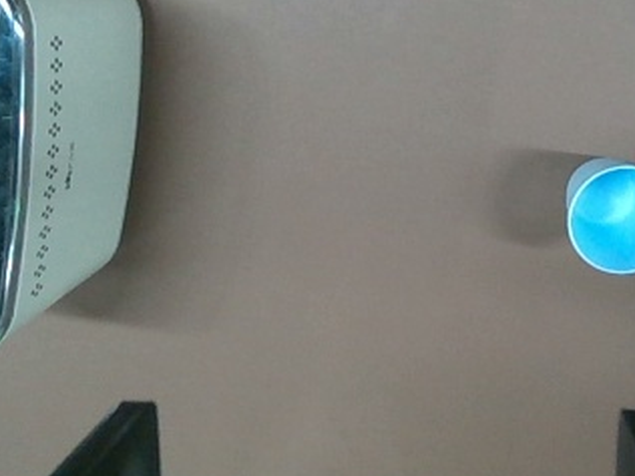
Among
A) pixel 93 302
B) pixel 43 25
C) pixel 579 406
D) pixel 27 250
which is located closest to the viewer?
pixel 43 25

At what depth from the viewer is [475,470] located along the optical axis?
679 mm

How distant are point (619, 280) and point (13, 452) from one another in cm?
54.7

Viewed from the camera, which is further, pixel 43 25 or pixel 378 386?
pixel 378 386

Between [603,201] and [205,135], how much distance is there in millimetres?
320

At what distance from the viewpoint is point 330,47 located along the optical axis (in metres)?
0.596

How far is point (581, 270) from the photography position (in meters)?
0.612

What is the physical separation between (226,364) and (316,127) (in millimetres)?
219

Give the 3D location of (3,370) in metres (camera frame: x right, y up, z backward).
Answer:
(-0.265, -0.111, -0.729)

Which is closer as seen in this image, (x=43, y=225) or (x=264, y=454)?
(x=43, y=225)

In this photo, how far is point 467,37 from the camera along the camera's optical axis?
1.886 ft

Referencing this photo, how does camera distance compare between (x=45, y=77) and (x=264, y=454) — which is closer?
(x=45, y=77)

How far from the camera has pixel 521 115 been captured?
58.5 centimetres

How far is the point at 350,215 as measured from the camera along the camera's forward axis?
0.633 m

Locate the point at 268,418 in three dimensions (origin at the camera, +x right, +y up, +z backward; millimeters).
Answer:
(-39, -153, -699)

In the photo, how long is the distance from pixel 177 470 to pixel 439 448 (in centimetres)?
23.0

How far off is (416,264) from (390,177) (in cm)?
7.5

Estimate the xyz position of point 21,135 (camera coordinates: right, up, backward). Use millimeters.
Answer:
(-167, 60, -470)

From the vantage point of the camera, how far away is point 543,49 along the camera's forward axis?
0.567 m

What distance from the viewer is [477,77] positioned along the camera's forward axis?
0.582 meters

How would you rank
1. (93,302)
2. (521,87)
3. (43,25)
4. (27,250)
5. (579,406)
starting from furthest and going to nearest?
(93,302) → (579,406) → (521,87) → (27,250) → (43,25)

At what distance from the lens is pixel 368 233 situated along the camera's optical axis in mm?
635

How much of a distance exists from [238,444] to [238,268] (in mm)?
161
